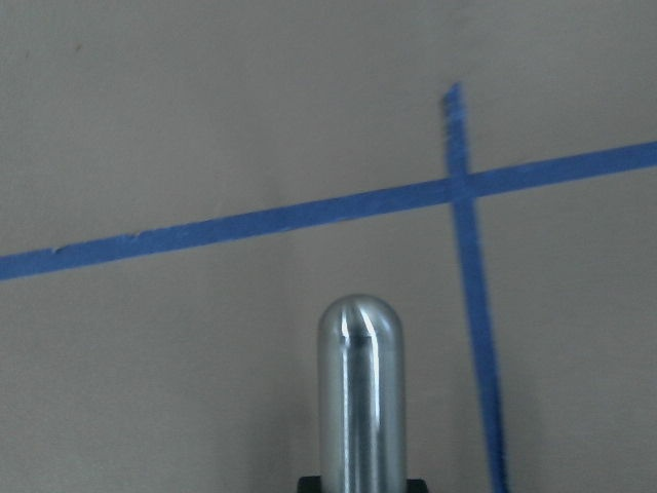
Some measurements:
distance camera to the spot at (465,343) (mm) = 196
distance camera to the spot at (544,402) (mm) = 197
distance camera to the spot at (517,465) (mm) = 197
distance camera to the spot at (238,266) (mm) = 195
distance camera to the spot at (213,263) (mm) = 195
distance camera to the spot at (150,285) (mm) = 196
